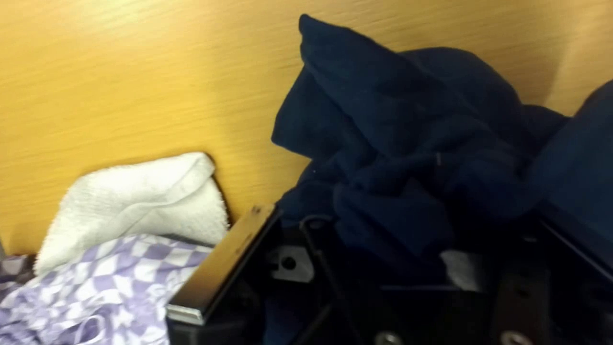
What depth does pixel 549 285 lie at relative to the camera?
0.092m

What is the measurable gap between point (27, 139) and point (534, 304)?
39.7cm

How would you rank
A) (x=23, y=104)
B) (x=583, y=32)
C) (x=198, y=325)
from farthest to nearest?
1. (x=23, y=104)
2. (x=583, y=32)
3. (x=198, y=325)

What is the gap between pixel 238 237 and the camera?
0.104 m

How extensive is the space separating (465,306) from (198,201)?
233 millimetres

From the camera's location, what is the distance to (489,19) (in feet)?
0.741

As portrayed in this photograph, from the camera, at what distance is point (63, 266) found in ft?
0.884

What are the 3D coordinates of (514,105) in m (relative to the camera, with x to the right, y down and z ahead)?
(0.098, -0.032, 0.166)

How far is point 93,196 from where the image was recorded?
0.293 meters

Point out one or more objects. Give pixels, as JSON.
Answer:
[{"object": "blue cloth", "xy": [379, 106]}]

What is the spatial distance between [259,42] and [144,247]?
0.547 ft

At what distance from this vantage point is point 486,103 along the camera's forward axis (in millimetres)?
166

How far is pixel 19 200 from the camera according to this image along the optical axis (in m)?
0.344

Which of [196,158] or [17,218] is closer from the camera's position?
[196,158]

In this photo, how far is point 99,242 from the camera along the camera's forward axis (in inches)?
11.03

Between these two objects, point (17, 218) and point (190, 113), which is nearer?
point (190, 113)

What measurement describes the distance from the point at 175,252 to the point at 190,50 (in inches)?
6.00

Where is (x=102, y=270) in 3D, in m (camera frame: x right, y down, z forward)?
(-0.139, 0.066, 0.240)
